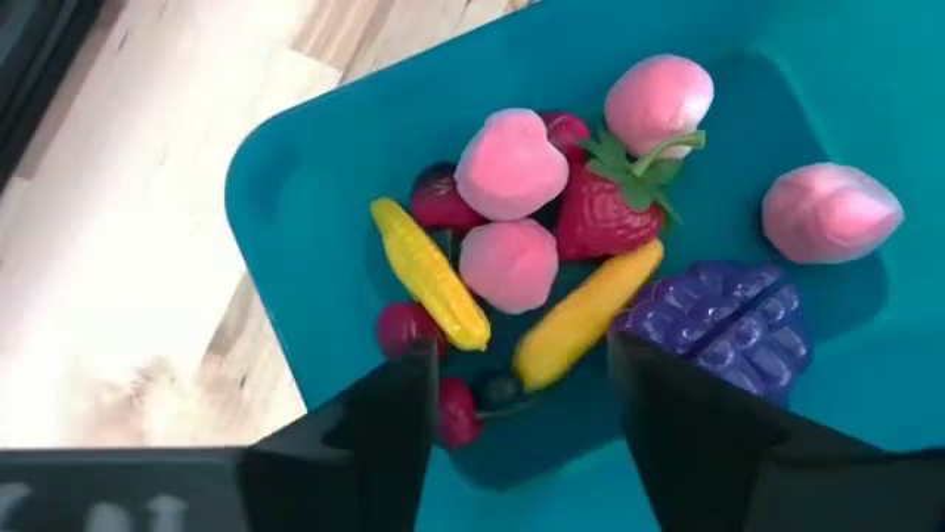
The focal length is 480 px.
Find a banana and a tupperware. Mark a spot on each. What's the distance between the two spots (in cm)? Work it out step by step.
Banana: at (586, 312), depth ≈ 14.6 cm
Tupperware: at (297, 178), depth ≈ 11.4 cm
Difference across the image ≈ 8.4 cm
Depth difference = 14.6 - 11.4 = 3.2 cm
Straight-line distance = √(difference across the image² + depth difference²) = √(8.4² + 3.2²) = 9.0 cm
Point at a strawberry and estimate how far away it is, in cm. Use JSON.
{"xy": [609, 216], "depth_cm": 13.4}
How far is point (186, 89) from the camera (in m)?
0.175
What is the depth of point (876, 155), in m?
0.154
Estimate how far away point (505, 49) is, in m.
0.107
